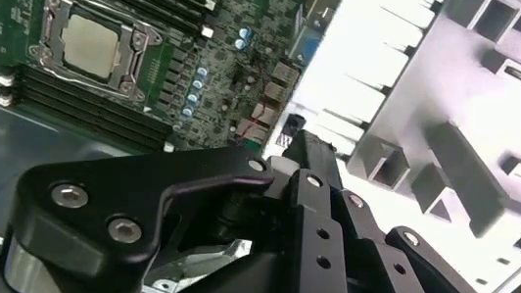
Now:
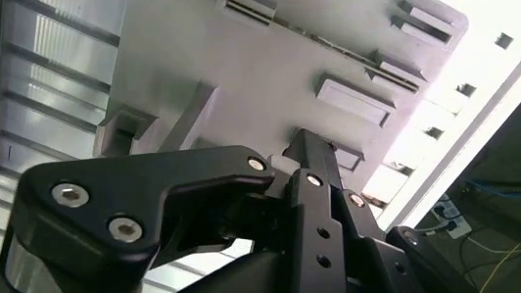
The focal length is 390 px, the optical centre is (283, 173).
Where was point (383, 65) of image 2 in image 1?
out of view
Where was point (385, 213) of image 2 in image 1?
out of view
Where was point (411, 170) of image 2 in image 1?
out of view
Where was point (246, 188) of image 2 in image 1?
on the gripper
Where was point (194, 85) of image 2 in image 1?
[441, 124]
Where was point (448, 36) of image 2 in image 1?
out of view
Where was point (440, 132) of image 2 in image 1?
out of view
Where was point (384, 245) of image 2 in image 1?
on the gripper
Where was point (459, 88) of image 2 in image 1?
out of view
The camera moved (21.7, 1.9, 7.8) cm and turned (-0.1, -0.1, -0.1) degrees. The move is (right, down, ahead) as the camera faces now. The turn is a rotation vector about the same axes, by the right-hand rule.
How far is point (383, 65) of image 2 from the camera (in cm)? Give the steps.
Match in image 1: out of view, so can't triangulate
Depth ~ 25.2 cm
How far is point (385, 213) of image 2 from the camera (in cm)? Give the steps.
Match in image 1: out of view, so can't triangulate
Depth ~ 35.3 cm
